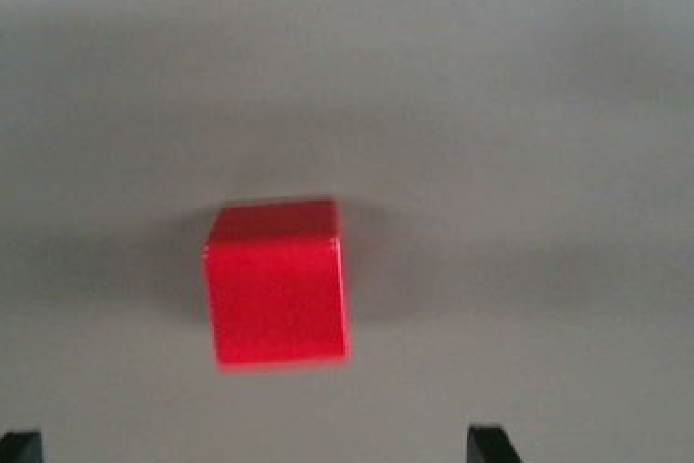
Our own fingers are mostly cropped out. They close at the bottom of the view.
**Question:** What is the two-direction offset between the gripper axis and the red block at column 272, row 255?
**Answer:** Aligning the claw with the red block at column 272, row 255 in the tool frame takes 0.1 centimeters left and 2.5 centimeters up.

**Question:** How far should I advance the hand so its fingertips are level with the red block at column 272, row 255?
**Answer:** To be level with the red block at column 272, row 255, the gripper must still advance 9.2 centimeters.

